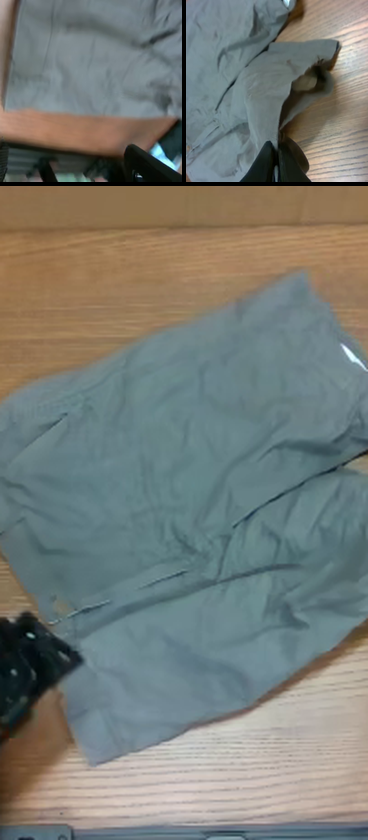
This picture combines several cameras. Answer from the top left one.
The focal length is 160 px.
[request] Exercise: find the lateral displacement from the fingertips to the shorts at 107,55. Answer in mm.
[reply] right: 67 mm
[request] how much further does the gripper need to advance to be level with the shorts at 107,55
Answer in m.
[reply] around 0.200 m
